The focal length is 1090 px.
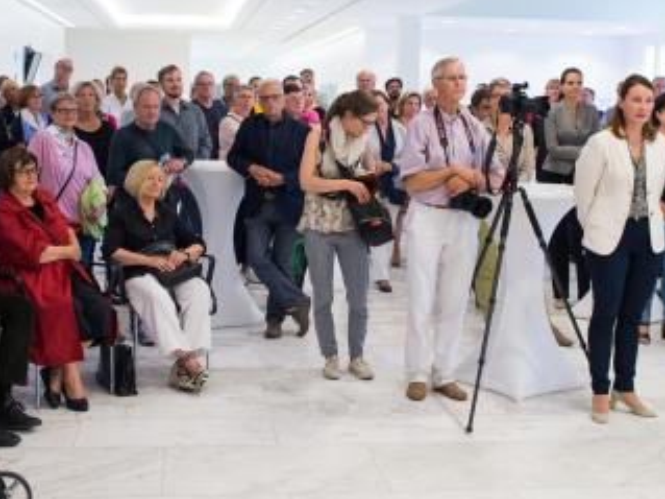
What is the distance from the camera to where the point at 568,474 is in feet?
14.3

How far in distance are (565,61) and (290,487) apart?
65.9 feet

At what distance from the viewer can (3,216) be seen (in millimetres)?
4803

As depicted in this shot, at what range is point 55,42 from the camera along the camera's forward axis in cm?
2504

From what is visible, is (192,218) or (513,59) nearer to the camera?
(192,218)

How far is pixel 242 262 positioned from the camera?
7.17m

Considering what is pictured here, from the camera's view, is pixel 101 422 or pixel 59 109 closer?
pixel 101 422

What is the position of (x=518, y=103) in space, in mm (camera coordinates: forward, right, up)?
(5047, 858, 677)

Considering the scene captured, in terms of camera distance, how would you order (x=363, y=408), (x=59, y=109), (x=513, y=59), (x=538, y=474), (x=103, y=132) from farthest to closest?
(x=513, y=59) > (x=103, y=132) > (x=59, y=109) > (x=363, y=408) > (x=538, y=474)

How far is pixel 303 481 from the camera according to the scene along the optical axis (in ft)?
13.9

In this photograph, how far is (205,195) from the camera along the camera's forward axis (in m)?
6.79

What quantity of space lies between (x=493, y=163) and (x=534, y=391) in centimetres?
117

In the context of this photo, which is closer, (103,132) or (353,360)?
(353,360)

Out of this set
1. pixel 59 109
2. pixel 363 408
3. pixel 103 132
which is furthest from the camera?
pixel 103 132

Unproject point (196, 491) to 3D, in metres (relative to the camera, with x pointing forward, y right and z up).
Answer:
(4.10, -0.51, -0.90)

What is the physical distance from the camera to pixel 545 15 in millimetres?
20266

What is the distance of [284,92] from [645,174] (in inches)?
156

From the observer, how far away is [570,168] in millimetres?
7519

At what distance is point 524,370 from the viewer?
5401mm

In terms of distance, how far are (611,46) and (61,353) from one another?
19.6 m

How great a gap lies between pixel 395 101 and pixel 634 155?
17.8 ft

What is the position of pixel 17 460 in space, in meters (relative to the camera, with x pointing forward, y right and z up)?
(4.42, -1.27, -0.85)

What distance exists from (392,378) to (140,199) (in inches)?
63.0
